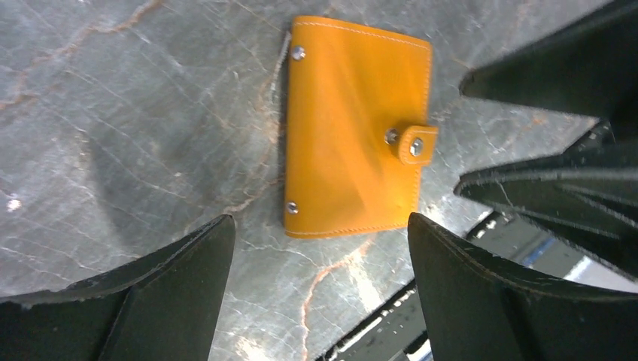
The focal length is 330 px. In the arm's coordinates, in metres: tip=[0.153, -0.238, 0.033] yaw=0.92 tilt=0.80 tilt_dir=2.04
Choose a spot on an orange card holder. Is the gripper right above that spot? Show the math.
Orange card holder: pixel (360, 147)
Where the gripper would land: (309, 215)
Gap right in the picture: about 0.027 m
Gap up in the picture: about 0.033 m
Picture right, in the arm's axes = (cos(yaw), sin(yaw)) = (cos(0.92), sin(0.92)) = (0.606, 0.796)
Picture up, in the arm's axes = (-sin(yaw), cos(yaw)) = (-0.796, 0.606)
Move = gap right * picture right + gap up * picture up = 0.027 * (0.606, 0.796) + 0.033 * (-0.796, 0.606) = (-0.010, 0.041) m
Goal = tip + move = (0.153, -0.238) + (-0.010, 0.041) = (0.143, -0.197) m
Distance to move = sqrt((-0.010)^2 + 0.041^2) = 0.042 m
Lined up (within 0.02 m)? 0.042 >= 0.02, so no
